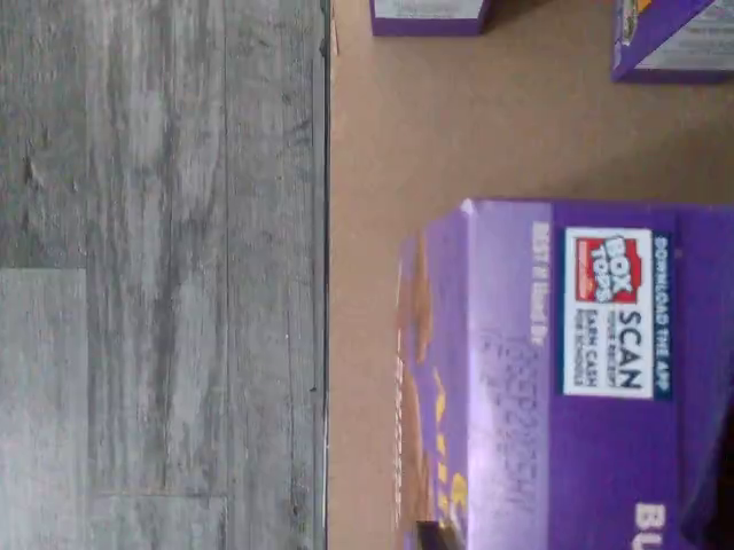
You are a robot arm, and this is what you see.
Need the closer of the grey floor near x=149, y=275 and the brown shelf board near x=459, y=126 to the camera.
The brown shelf board.

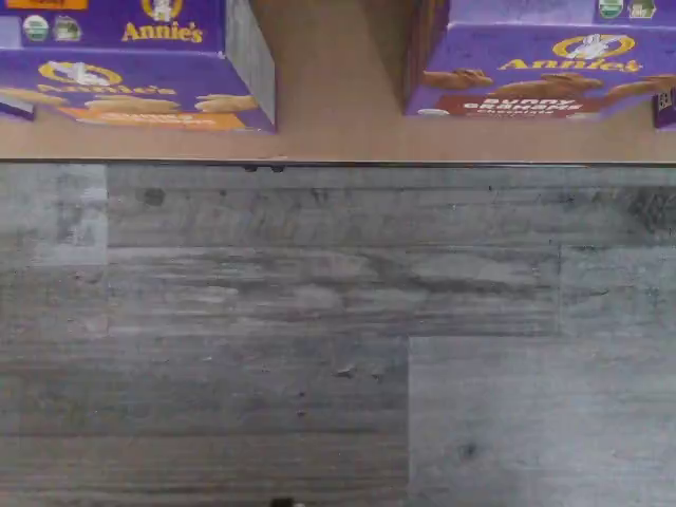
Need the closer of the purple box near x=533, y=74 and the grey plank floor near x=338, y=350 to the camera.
The purple box.

